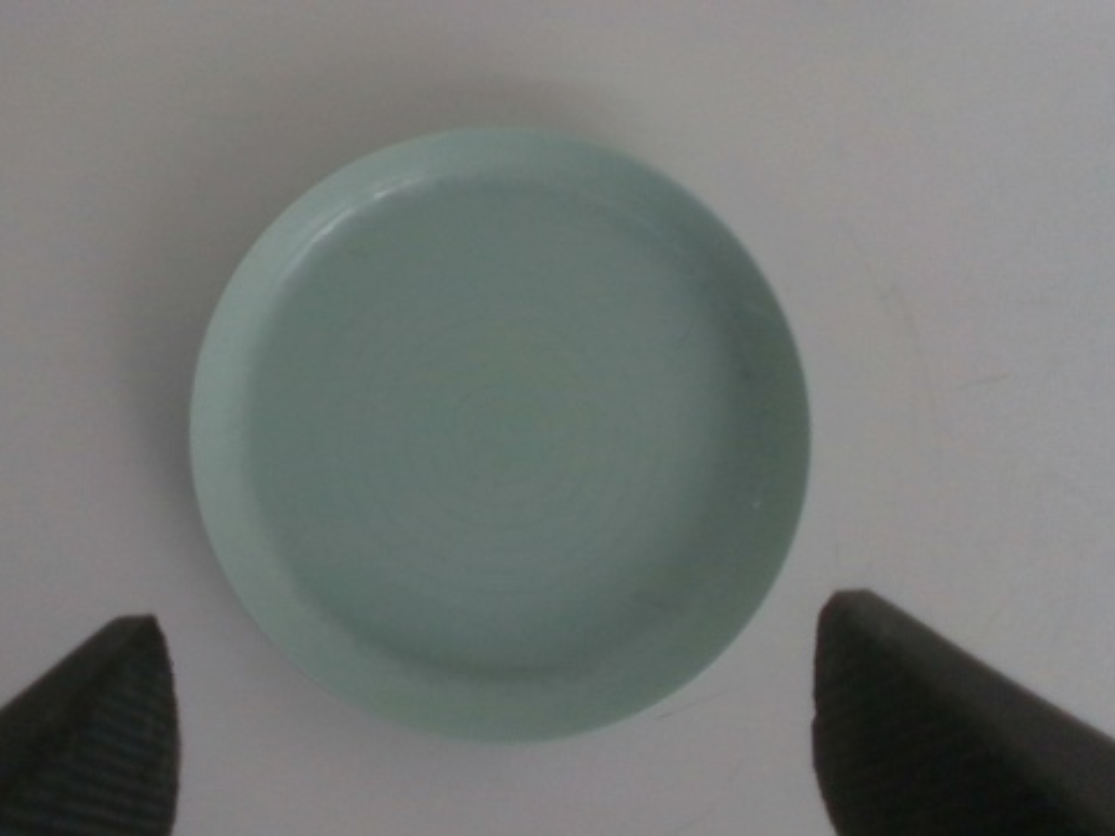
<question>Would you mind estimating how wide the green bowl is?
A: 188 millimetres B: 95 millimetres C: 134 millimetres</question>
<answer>A: 188 millimetres</answer>
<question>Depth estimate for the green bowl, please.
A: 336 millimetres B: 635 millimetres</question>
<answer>A: 336 millimetres</answer>
